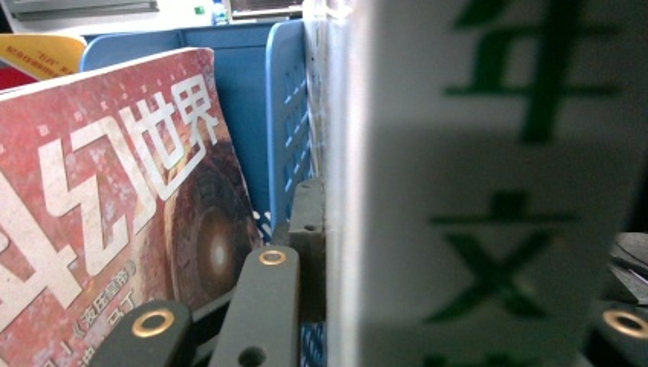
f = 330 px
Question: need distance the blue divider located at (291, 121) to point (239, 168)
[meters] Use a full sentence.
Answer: The Euclidean distance from the blue divider located at (291, 121) to point (239, 168) measures 0.084 m.

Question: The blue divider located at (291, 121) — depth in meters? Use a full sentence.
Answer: From the lens, the blue divider located at (291, 121) is about 0.160 m away.

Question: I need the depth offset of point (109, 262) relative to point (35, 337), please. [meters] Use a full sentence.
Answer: Compared with point (35, 337), point (109, 262) is farther from the lens by 0.026 m.

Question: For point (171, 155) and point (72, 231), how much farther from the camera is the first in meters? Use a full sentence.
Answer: Seen from the camera, point (171, 155) lies further off than point (72, 231) by about 0.057 m.

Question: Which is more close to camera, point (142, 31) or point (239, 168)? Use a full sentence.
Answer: In the depth comparison of point (142, 31) and point (239, 168), the closer one is point (142, 31).

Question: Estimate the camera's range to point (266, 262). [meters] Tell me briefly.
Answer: The picture puts point (266, 262) at a depth of 0.069 m.

